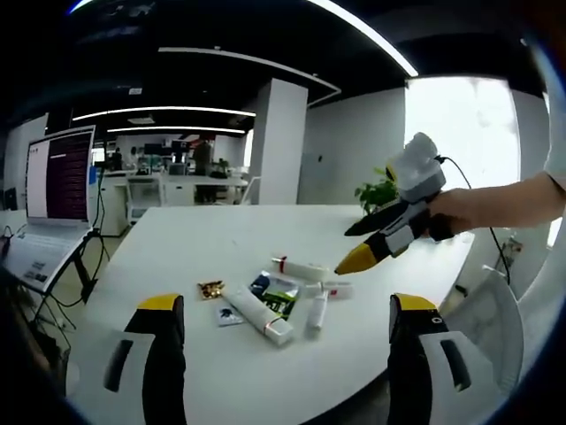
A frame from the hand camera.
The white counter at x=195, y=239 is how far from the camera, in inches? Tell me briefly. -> Roughly 25.0 in from the viewpoint.
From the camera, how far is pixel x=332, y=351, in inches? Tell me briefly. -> Estimated at 9.9 in.
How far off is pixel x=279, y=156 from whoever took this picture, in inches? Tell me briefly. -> 119.2 in or so.
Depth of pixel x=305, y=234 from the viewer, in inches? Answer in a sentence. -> I'd estimate 32.7 in.
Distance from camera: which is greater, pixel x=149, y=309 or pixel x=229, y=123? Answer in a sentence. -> That's pixel x=229, y=123.
